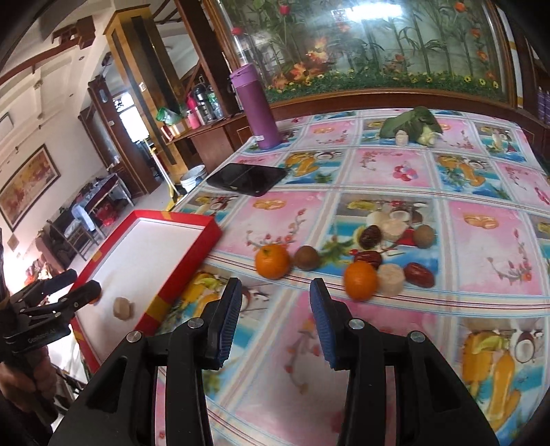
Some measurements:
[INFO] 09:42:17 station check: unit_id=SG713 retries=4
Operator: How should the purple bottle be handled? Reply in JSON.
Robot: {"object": "purple bottle", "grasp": "around the middle of the body", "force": "firm but moderate", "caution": "keep it upright in case it holds liquid"}
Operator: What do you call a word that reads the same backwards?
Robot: A palindrome
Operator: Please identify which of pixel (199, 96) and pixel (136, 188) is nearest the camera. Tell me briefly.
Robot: Pixel (199, 96), I think.
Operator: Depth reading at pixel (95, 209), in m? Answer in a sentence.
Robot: It's about 2.85 m away.
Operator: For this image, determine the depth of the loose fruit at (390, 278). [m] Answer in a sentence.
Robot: The depth is 0.15 m.
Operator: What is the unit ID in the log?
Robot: The unit ID in the log is SG713.
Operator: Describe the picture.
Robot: Black gripper fingers reach over a table with a colourful fruit-patterned cover, where small round items, a purple bottle, a dark flat object and a red-rimmed white box are set out.
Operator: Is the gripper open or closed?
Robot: Open, fingers apart
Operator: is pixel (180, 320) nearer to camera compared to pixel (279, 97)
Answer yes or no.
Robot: yes
